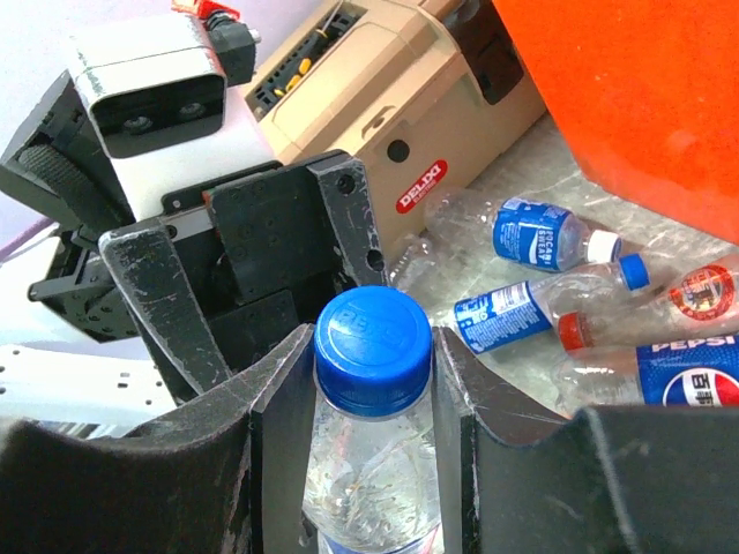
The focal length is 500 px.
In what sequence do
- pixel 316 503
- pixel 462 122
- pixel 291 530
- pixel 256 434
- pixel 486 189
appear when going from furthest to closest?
pixel 486 189 → pixel 462 122 → pixel 316 503 → pixel 291 530 → pixel 256 434

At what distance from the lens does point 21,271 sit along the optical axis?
314 millimetres

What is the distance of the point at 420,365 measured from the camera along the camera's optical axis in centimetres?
12.0

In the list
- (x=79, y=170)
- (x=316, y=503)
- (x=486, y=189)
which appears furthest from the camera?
(x=486, y=189)

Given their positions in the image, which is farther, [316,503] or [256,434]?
[316,503]

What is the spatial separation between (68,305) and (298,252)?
6.96 inches

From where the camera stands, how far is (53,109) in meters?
0.209

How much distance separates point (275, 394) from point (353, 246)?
0.371 feet

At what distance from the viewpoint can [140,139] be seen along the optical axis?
0.578 feet

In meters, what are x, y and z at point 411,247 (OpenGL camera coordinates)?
(0.047, 0.033, -0.554)

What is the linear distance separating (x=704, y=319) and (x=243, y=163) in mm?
343

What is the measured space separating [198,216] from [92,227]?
94 millimetres

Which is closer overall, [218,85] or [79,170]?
[218,85]

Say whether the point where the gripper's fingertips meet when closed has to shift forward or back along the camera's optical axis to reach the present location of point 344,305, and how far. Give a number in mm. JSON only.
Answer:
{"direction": "back", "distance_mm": 18}

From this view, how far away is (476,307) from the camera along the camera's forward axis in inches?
18.13

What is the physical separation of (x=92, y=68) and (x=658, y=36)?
295mm

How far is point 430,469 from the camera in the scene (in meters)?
0.145

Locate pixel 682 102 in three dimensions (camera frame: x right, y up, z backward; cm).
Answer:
(20.7, 11.5, -31.6)

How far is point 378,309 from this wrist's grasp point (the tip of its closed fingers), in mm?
22

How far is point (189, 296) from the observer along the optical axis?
17.8 centimetres

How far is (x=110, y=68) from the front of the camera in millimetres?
151

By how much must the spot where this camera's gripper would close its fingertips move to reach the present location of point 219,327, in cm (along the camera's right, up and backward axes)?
(-6.2, -0.2, -5.5)

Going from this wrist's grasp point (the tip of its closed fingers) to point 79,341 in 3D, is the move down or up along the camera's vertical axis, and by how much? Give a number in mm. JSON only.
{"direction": "down", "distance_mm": 23}

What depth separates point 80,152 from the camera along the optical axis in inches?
8.72

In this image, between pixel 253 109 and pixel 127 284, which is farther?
pixel 253 109

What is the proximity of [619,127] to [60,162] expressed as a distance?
0.385m

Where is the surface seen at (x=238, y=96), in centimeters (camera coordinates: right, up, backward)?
(-4.9, 6.8, -19.0)
